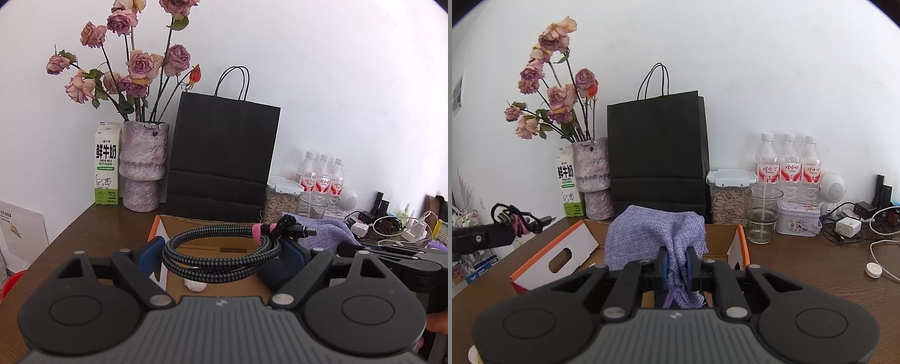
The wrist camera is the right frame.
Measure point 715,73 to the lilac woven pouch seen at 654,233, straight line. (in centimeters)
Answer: 51.9 centimeters
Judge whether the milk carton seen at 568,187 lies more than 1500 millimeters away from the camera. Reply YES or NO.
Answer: NO
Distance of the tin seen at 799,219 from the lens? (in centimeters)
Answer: 41.8 centimeters
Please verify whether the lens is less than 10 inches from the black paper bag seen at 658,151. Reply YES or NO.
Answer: NO
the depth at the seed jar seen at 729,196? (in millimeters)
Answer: 475 millimeters
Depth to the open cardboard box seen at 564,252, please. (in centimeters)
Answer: 35.8 centimeters
